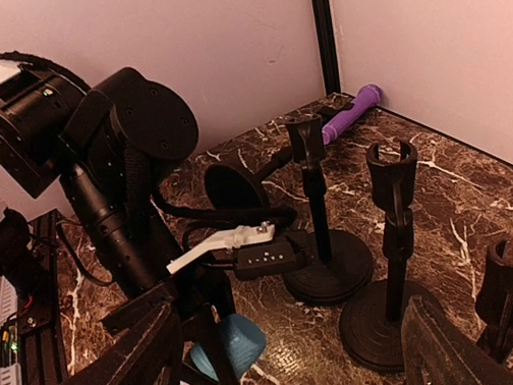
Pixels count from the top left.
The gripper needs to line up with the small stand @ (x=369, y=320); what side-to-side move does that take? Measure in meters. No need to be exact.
My estimate is 0.08 m to the right.
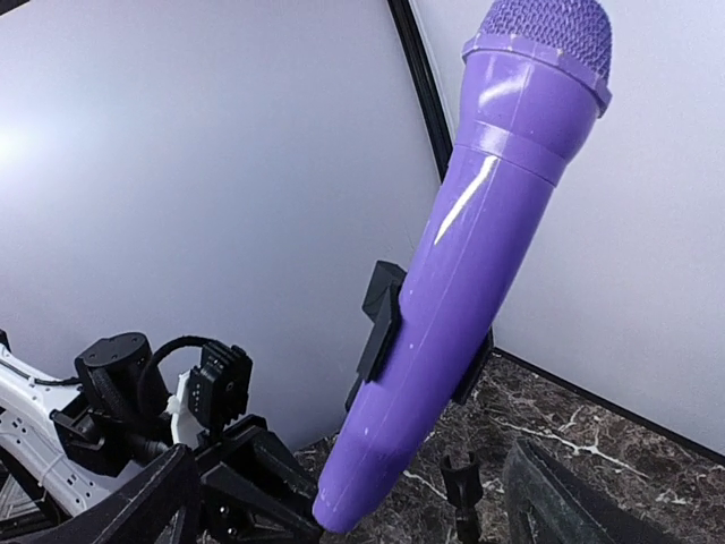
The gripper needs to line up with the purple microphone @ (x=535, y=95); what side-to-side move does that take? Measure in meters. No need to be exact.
My estimate is 0.05 m to the right.
